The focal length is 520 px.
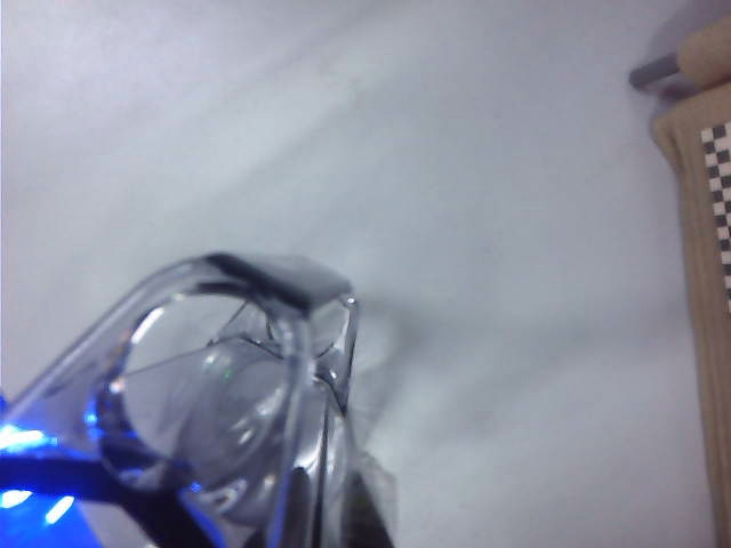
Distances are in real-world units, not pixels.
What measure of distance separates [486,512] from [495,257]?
79 mm

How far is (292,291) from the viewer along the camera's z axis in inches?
6.23

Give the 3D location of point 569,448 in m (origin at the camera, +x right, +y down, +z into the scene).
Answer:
(0.059, 0.053, 0.157)

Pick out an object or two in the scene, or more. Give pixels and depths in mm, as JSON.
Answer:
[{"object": "cup", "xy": [206, 376], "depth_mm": 162}]

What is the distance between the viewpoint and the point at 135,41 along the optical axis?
15.6 centimetres

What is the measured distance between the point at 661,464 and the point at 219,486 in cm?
13.2

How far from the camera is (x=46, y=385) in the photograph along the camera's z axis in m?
0.17

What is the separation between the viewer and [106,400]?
16.4 centimetres

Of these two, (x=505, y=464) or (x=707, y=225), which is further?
(x=505, y=464)

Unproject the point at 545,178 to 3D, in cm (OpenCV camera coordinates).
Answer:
(5.0, -2.7, 14.9)

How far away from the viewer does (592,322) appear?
152mm

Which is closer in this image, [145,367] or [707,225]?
[707,225]

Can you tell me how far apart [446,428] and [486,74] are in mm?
105

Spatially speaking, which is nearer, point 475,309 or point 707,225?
point 707,225

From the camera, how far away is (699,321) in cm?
14.5

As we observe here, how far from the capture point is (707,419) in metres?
0.15

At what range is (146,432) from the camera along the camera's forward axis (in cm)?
16.1

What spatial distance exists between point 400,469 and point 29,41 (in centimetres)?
17.5
